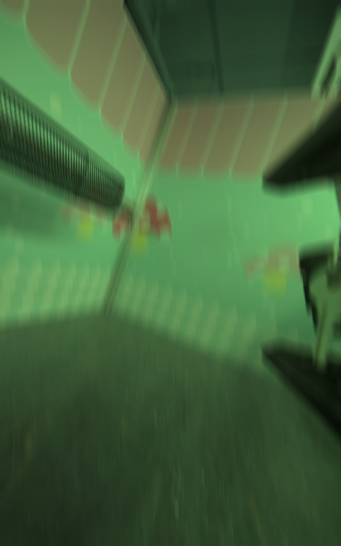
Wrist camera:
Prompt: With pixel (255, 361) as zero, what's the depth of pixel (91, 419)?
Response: About -365 mm.

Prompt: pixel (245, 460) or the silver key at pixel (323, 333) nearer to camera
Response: That's the silver key at pixel (323, 333).

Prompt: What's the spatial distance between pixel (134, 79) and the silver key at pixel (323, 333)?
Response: Around 906 mm.

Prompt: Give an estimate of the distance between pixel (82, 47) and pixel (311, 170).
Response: Straight line: 720 mm.

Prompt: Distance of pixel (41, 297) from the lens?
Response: It's about 584 mm away.

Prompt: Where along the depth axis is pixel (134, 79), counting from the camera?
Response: 654 mm or so.

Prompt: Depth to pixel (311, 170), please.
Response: 77 mm or so.

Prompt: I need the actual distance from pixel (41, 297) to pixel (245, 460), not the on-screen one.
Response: Roughly 589 mm.

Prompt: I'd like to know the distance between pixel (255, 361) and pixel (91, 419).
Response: That's roughly 540 mm.

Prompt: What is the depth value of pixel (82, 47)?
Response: 490 mm or so.

